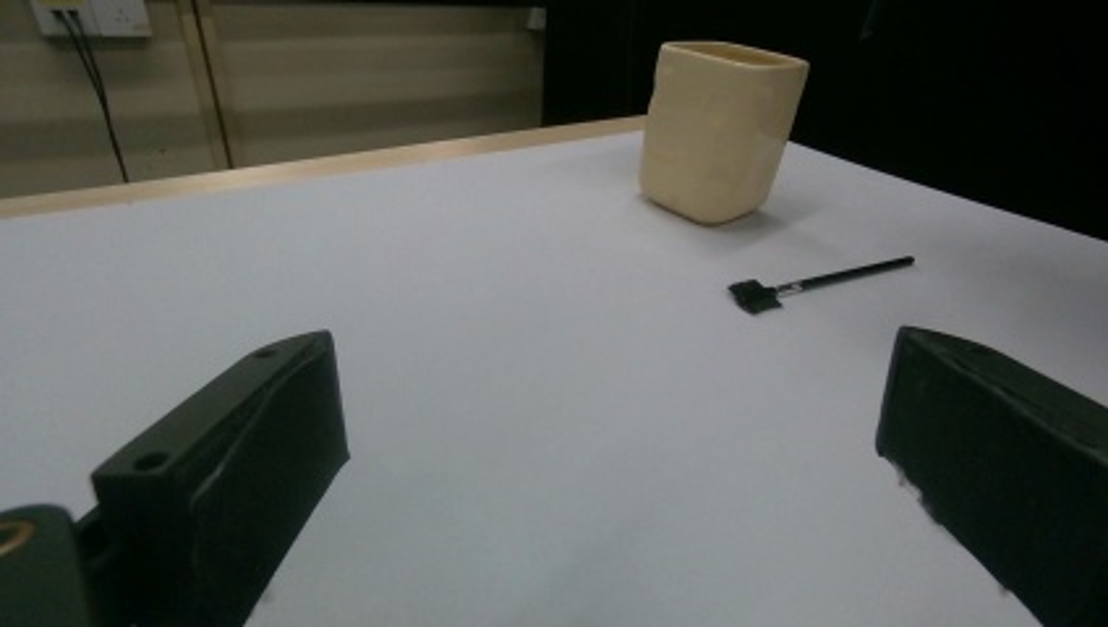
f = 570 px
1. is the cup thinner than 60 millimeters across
no
